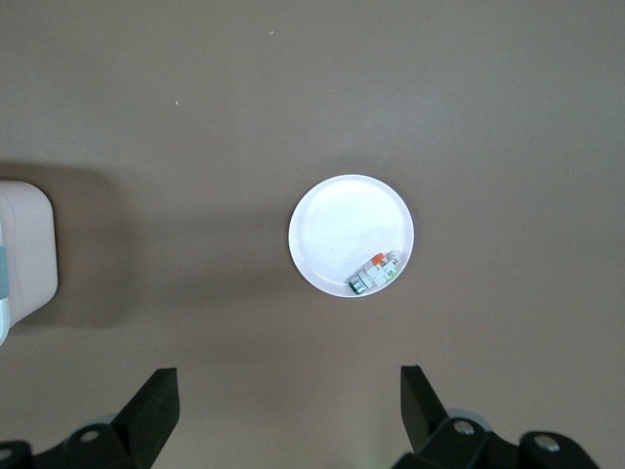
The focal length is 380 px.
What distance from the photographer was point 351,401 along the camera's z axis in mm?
628

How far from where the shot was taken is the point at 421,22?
51.7cm

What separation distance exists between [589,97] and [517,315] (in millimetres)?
336

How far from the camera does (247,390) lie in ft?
2.06

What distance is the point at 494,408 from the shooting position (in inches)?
24.63

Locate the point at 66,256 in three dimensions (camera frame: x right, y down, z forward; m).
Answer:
(-0.391, 0.032, 0.590)

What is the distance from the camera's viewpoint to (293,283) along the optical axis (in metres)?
0.59

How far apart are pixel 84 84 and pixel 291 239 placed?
14.74 inches

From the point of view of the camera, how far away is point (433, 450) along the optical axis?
0.306ft

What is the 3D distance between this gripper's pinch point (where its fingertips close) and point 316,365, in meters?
0.48

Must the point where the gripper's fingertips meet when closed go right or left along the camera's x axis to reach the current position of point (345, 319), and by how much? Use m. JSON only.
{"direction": "right", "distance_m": 0.059}

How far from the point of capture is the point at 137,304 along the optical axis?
1.979 ft

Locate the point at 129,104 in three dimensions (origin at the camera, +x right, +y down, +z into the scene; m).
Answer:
(-0.269, -0.192, 0.545)

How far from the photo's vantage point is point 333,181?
0.55 metres

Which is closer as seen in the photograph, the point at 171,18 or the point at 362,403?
the point at 171,18

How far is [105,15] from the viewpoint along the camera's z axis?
52.3 cm

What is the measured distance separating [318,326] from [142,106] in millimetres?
426

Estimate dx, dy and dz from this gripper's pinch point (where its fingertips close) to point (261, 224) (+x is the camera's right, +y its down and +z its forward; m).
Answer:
(-0.070, -0.078, 0.412)

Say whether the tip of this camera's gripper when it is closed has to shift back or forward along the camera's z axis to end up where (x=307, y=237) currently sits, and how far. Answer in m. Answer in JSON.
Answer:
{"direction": "forward", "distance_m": 0.410}

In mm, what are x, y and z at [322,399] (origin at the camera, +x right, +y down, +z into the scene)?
(13, 272, 628)

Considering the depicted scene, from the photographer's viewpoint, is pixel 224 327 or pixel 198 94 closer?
pixel 198 94

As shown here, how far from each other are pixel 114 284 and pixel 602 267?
0.76m

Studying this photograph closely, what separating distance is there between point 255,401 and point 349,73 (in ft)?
1.76

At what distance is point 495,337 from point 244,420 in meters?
0.44
